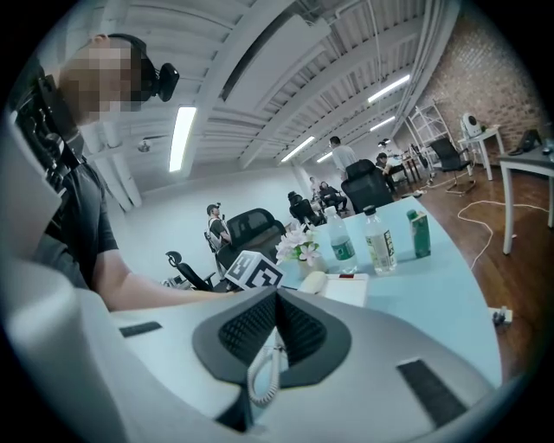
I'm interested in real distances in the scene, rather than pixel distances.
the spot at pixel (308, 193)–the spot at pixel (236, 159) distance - 9.0 feet.
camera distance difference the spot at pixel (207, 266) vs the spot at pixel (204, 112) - 3.8 feet.
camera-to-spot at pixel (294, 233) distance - 1.5 feet.
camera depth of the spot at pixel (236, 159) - 11.7 feet.
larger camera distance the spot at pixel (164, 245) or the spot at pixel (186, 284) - The spot at pixel (164, 245).
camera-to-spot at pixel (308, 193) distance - 15.6 feet.
